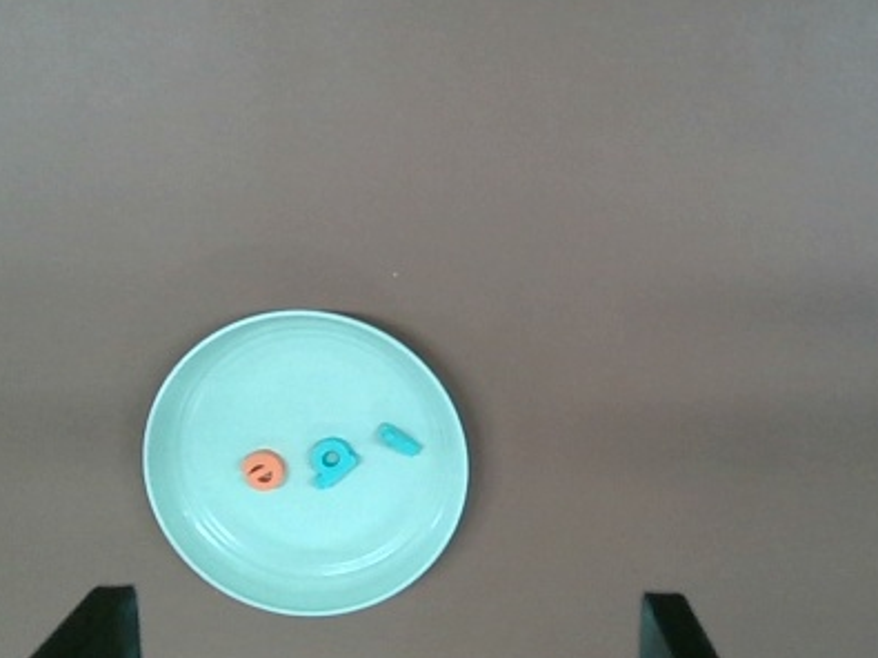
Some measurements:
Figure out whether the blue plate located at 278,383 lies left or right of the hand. left
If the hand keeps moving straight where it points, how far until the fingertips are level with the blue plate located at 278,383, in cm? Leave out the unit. 37.2
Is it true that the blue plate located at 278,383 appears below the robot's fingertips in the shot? no
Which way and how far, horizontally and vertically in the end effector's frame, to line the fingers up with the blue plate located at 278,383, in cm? left by 9.5 / down by 3.6
